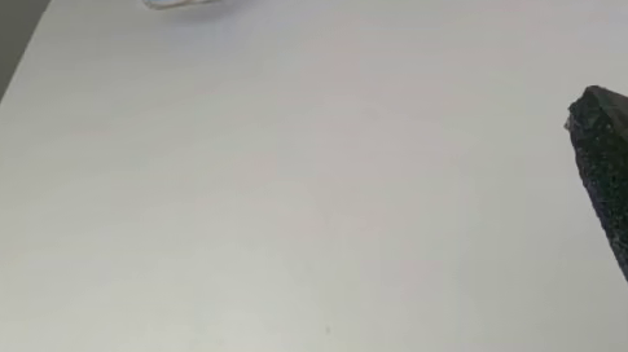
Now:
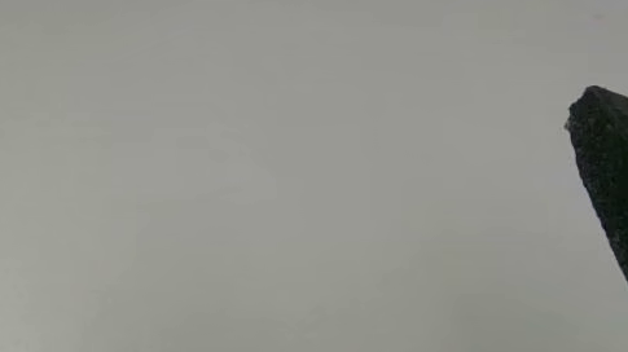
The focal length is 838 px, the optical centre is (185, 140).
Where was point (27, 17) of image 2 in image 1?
[291, 178]
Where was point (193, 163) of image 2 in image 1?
[471, 348]
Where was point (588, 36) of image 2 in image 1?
out of view
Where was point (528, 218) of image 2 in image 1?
out of view
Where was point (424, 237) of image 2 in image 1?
out of view
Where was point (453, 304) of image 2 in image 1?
out of view
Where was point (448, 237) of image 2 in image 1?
out of view
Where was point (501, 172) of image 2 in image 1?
out of view
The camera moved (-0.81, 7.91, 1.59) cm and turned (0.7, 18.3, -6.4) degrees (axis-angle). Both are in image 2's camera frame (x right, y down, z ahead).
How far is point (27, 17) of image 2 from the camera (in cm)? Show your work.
Same point in image 1: (291, 178)
Lens distortion: small
Without the rotation = (291, 178) rotated by (-0.7, -18.3, 6.4) degrees = (16, 185)
Shift in y = 185 − 17 = 168 px
Pixels from centre = 185 − 140 = 45 px
Depth = (focal length × move down − pixels from centre × move ahead) / shift = (838 × 7.91 − 45 × 1.59) / 168 = (6628.58 − 71.55) / 168 = 6557.03 / 168 = 39.0 cm
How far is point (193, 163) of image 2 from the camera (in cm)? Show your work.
Same point in image 1: (471, 348)
Lens distortion: small
Without the rotation = (471, 348) rotated by (-0.7, -18.3, 6.4) degrees = (170, 363)
Shift in y = 363 − 163 = 200 px
Pixels from centre = 363 − 140 = 223 px
Depth = (focal length × move down − pixels from centre × move ahead) / shift = (838 × 7.91 − 223 × 1.59) / 200 = (6628.58 − 354.57) / 200 = 6274.01 / 200 = 31.4 cm
